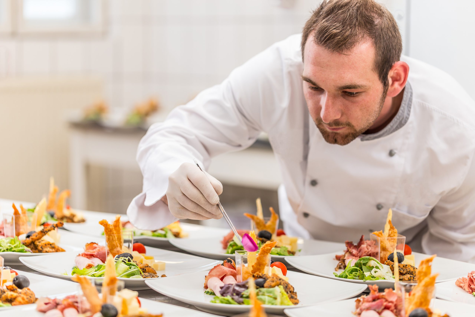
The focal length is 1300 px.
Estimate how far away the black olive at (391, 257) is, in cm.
203.1
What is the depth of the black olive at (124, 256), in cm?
201.1
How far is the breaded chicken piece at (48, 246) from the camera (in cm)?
212.4
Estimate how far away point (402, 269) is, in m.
1.998
